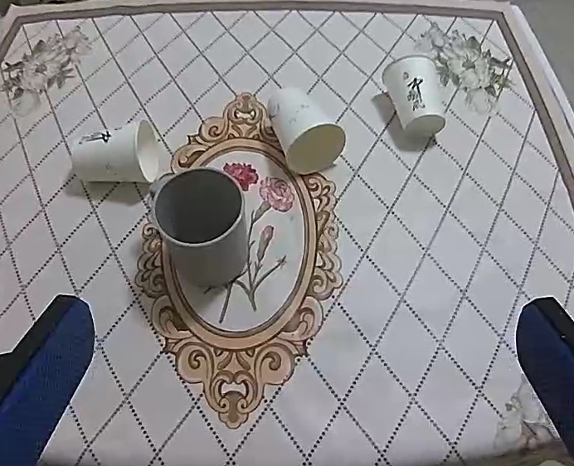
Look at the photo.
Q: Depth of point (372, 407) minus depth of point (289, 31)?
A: -259 mm
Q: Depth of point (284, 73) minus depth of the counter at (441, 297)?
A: 160 mm
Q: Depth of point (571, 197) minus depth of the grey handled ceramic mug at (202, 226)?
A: 77 mm
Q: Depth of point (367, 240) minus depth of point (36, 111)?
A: -91 mm
